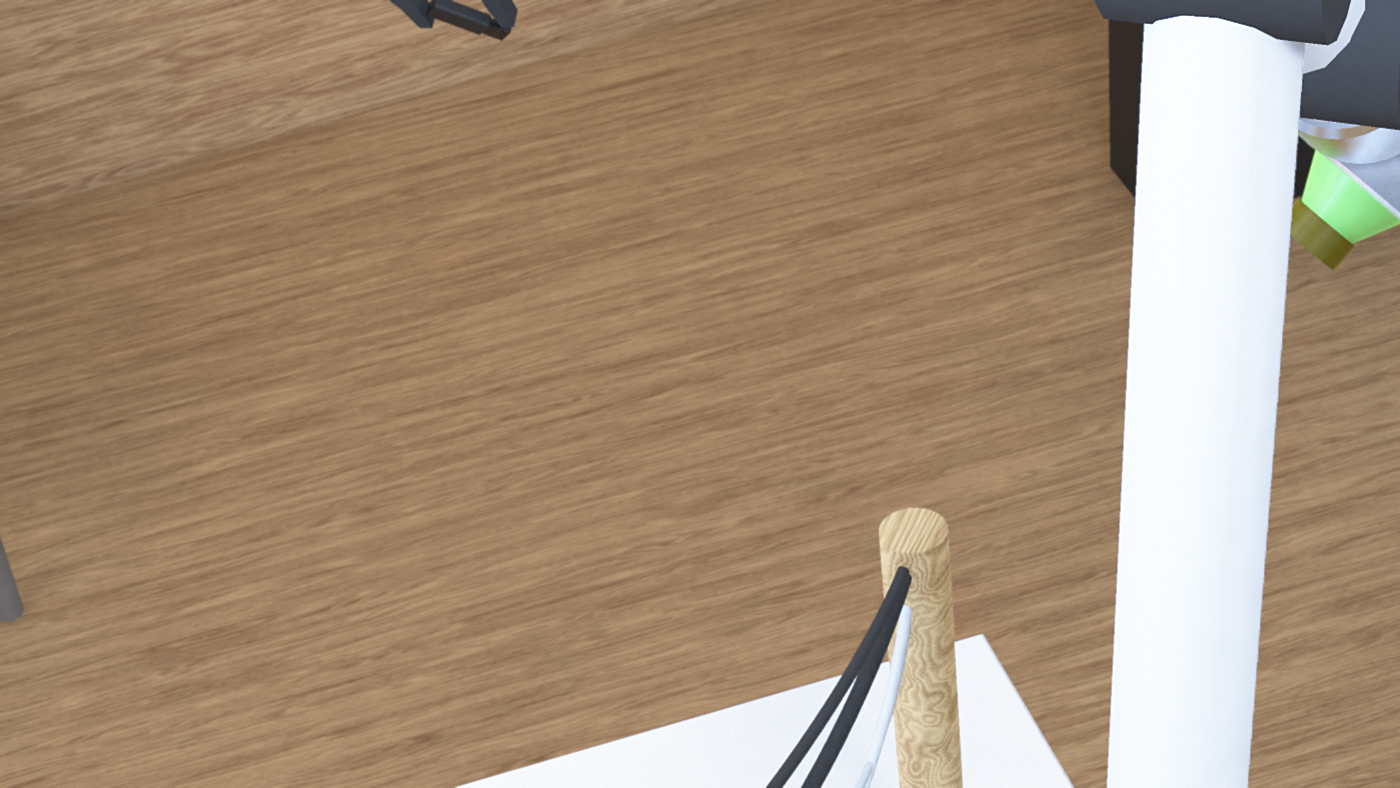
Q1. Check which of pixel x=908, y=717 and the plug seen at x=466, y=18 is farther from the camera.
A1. plug seen at x=466, y=18

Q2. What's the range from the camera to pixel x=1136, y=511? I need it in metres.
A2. 0.86

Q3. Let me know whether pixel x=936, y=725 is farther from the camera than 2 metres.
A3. nope

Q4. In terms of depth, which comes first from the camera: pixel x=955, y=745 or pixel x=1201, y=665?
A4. pixel x=1201, y=665

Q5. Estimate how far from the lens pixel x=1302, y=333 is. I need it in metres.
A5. 2.98

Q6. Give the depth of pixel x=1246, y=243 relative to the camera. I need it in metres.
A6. 0.81

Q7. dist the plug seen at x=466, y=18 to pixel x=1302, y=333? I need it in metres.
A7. 1.71

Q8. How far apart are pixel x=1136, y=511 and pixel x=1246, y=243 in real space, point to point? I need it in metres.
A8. 0.10

